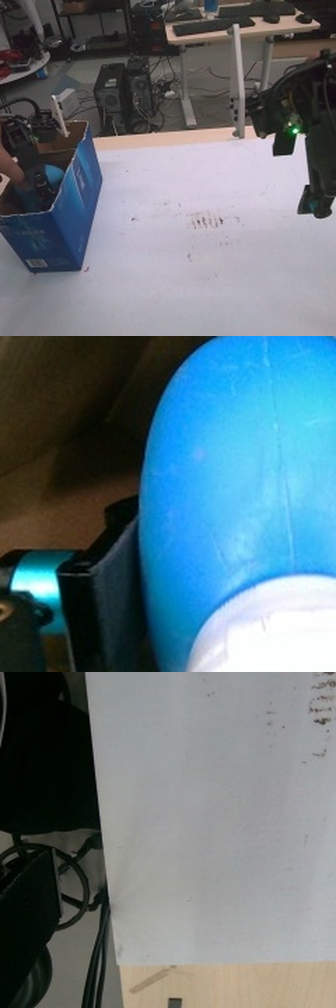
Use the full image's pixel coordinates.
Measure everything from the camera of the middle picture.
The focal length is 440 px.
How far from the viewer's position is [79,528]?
138mm

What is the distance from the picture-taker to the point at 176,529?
7.4 centimetres

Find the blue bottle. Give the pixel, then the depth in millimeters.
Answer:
(288, 483), 68 millimeters

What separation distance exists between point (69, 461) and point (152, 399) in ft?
0.250

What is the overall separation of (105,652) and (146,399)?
0.173 meters

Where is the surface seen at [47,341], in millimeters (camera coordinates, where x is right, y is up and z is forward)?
(-26, 36, 105)

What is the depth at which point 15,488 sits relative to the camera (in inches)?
5.28

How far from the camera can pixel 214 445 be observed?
0.245 ft

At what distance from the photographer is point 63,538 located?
0.127 metres

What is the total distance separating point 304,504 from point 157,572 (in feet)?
0.090

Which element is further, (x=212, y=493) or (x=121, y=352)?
(x=121, y=352)

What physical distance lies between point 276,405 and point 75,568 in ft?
0.139

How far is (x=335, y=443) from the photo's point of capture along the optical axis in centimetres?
6.9

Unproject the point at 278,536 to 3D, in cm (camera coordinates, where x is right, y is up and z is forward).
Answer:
(1.7, -0.5, 6.6)

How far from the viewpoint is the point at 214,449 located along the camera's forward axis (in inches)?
2.93

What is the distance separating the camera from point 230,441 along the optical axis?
0.241 ft

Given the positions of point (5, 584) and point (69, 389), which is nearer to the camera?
point (5, 584)

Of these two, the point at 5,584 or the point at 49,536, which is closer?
the point at 5,584
